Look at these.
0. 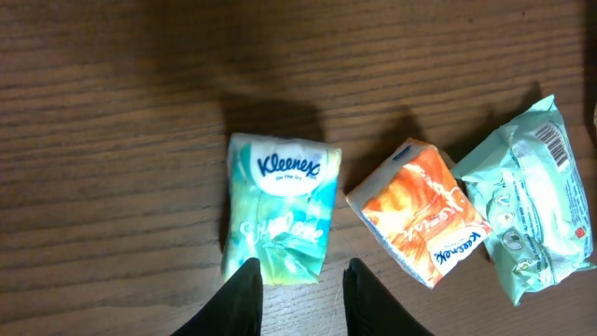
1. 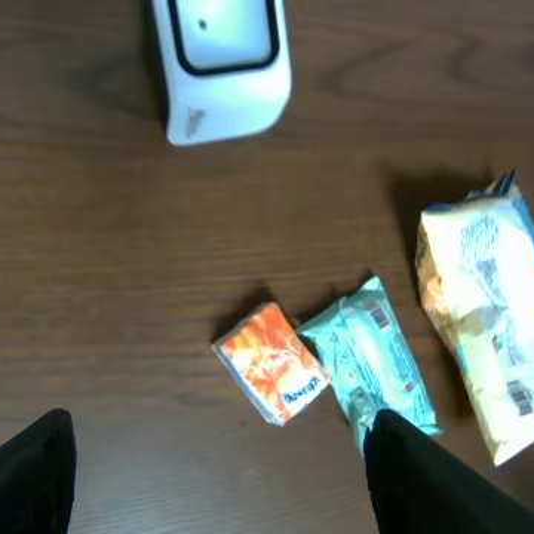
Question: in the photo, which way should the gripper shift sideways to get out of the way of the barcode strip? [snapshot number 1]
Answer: Left.

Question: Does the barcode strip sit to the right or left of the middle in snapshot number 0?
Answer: Right.

